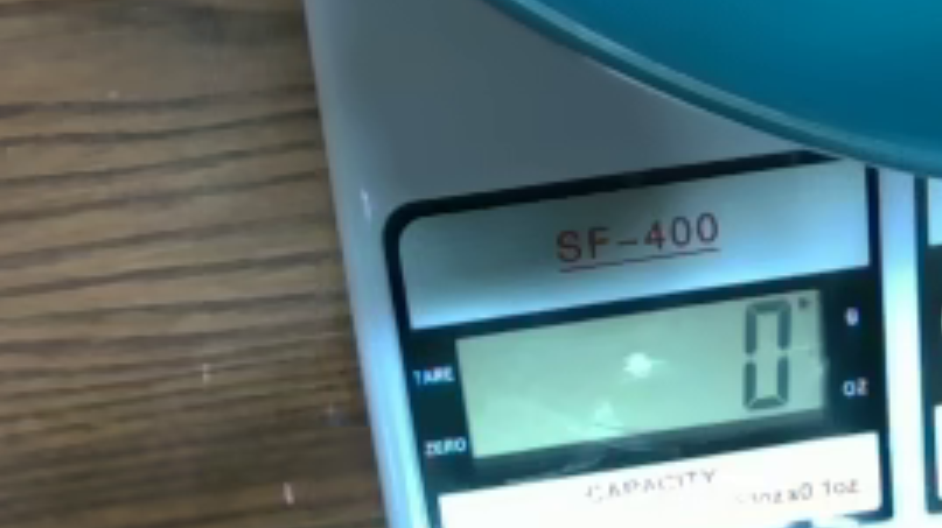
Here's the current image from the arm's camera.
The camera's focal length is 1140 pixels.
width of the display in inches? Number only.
0.7
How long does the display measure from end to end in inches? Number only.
2.0
